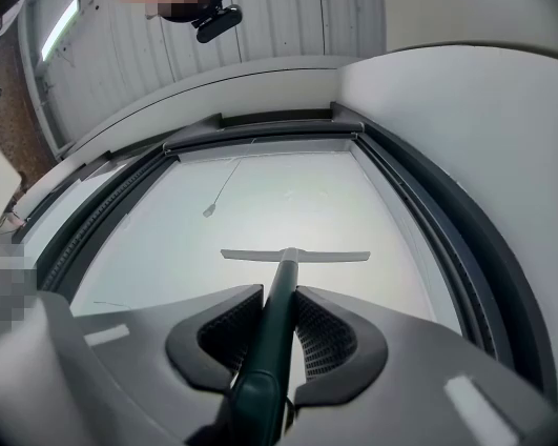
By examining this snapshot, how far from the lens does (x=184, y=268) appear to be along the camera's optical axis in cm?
27.1

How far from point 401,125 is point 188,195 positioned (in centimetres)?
65.4

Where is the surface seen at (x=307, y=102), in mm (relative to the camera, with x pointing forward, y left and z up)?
(968, -203, 874)

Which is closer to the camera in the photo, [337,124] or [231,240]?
[231,240]

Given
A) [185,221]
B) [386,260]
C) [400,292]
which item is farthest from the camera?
[185,221]

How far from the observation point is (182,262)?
28.1 centimetres

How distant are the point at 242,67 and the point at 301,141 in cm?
98.6

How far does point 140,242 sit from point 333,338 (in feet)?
1.485

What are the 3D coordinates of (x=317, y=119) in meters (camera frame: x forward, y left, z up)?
(1.013, -0.283, 0.758)

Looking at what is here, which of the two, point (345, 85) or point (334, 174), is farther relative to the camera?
point (345, 85)

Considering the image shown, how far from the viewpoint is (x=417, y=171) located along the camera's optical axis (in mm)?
251

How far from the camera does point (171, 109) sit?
3.433 feet

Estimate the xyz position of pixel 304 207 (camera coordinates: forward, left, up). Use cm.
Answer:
(35.7, -5.7, 3.5)

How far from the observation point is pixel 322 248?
0.906 ft

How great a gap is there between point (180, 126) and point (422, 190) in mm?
1676

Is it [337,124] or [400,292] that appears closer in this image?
[400,292]

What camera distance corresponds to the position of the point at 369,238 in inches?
10.96

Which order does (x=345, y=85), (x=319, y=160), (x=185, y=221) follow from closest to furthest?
1. (x=185, y=221)
2. (x=319, y=160)
3. (x=345, y=85)

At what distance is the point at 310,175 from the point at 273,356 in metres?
0.447

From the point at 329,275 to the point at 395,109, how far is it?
494mm

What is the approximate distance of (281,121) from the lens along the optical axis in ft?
3.462

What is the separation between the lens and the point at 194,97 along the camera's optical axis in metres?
0.982

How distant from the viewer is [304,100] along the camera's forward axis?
96.1 cm
